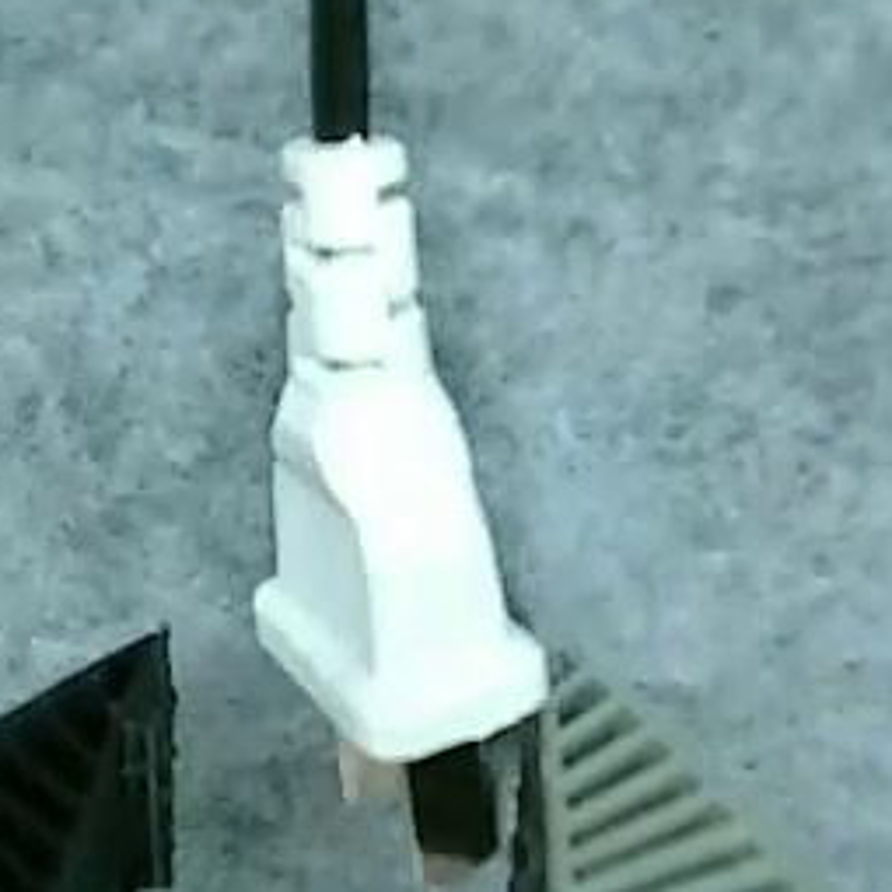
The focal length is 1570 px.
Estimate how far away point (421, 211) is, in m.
0.123
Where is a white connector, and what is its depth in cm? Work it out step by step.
Location: (383, 617)
Opposite edges: (283, 218), (431, 754)
Size in pixels = √((431 − 283)² + (754 − 218)²) = 556 px
Actual size ≈ 4.1 cm
Distance from the camera = focal length × actual size / size in pixels = 1570 × 4.1 / 556 = 11.6 cm
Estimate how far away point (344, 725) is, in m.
0.120
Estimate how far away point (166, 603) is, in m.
0.140
